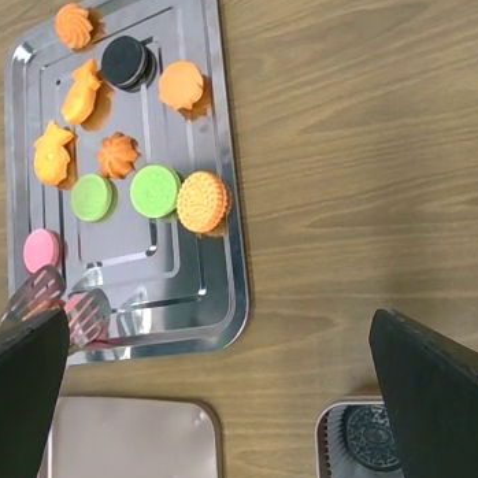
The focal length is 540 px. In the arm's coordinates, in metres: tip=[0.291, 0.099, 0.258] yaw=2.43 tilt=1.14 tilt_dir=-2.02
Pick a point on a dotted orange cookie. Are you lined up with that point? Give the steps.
Dotted orange cookie: pixel (204, 197)
Where the gripper would land if it went straight down: (397, 340)
Offset right in the picture ≈ -0.134 m
Offset up in the picture ≈ 0.112 m
Picture right, in the arm's axes = (cos(yaw), sin(yaw)) = (cos(2.43), sin(2.43)) = (-0.757, 0.653)
Picture up, in the arm's axes = (-sin(yaw), cos(yaw)) = (-0.653, -0.757)
Move = offset right × picture right + offset up × picture up = -0.134 × (-0.757, 0.653) + 0.112 × (-0.653, -0.757) = (0.028, -0.172) m
Target = tip + move = (0.291, 0.099) + (0.028, -0.172) = (0.319, -0.073) m
Distance to move = √(0.028² + (-0.172)²) = 0.174 m
Lined up (within 0.02 m)? 0.174 ≥ 0.02, so no
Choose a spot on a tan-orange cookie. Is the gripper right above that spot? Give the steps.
Tan-orange cookie: pixel (119, 154)
Where the gripper would land if it went straight down: (397, 340)
Offset right in the picture ≈ -0.224 m
Offset up in the picture ≈ 0.168 m
Picture right, in the arm's axes = (cos(yaw), sin(yaw)) = (cos(2.43), sin(2.43)) = (-0.757, 0.653)
Picture up, in the arm's axes = (-sin(yaw), cos(yaw)) = (-0.653, -0.757)
Move = offset right × picture right + offset up × picture up = -0.224 × (-0.757, 0.653) + 0.168 × (-0.653, -0.757) = (0.060, -0.273) m
Target = tip + move = (0.291, 0.099) + (0.060, -0.273) = (0.351, -0.174) m
Distance to move = √(0.060² + (-0.273)²) = 0.280 m
Lined up (within 0.02 m)? 0.280 ≥ 0.02, so no
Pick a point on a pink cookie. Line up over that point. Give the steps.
Pink cookie: pixel (43, 243)
Where the gripper would land if it went straight down: (397, 340)
Offset right in the picture ≈ -0.322 m
Offset up in the picture ≈ 0.099 m
Picture right, in the arm's axes = (cos(yaw), sin(yaw)) = (cos(2.43), sin(2.43)) = (-0.757, 0.653)
Picture up, in the arm's axes = (-sin(yaw), cos(yaw)) = (-0.653, -0.757)
Move = offset right × picture right + offset up × picture up = -0.322 × (-0.757, 0.653) + 0.099 × (-0.653, -0.757) = (0.179, -0.285) m
Target = tip + move = (0.291, 0.099) + (0.179, -0.285) = (0.470, -0.186) m
Distance to move = √(0.179² + (-0.285)²) = 0.337 m
Lined up before moving (within 0.02 m)? 0.337 ≥ 0.02, so no
